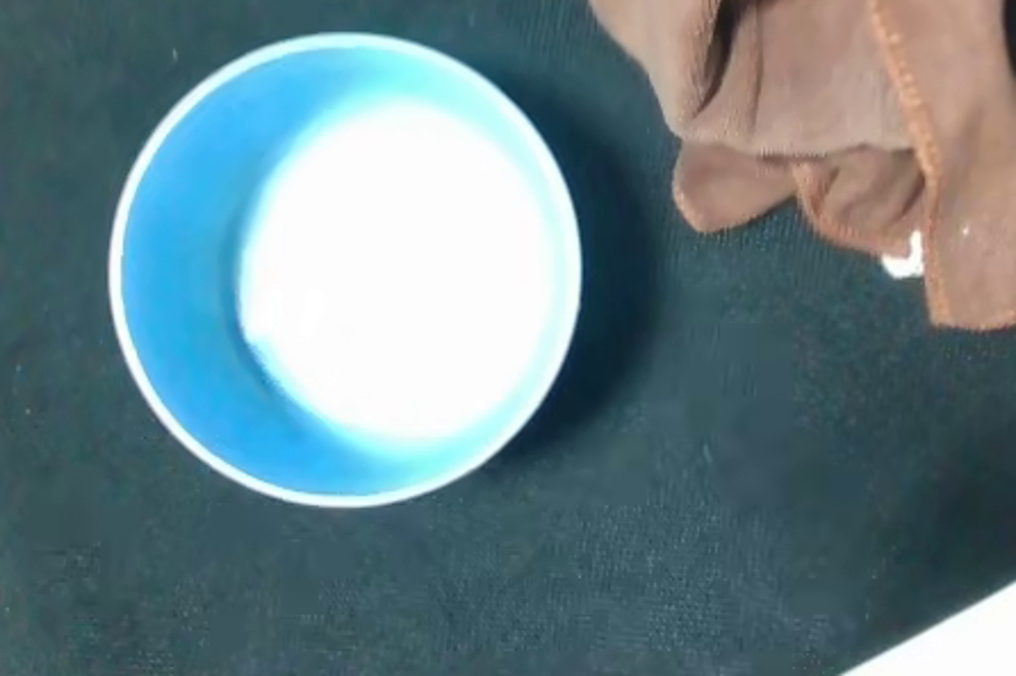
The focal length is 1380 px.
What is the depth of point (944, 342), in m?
0.39
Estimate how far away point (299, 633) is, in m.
0.39
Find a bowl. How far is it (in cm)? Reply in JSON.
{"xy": [347, 256], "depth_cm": 38.5}
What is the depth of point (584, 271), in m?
0.39
